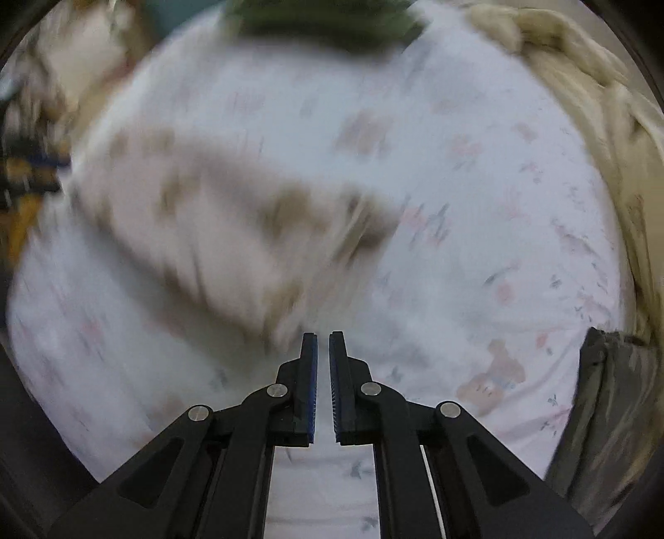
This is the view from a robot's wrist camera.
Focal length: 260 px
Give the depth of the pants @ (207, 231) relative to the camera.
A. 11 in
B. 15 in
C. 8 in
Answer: C
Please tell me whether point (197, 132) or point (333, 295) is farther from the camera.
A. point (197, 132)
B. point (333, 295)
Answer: A
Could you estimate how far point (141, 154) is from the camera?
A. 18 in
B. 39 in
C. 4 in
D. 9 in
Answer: D
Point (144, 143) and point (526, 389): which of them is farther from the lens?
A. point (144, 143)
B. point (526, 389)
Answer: A
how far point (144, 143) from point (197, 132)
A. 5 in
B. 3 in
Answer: B
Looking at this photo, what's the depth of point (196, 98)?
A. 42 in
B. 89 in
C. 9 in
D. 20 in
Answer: C
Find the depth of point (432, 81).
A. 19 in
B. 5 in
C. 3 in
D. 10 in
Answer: D
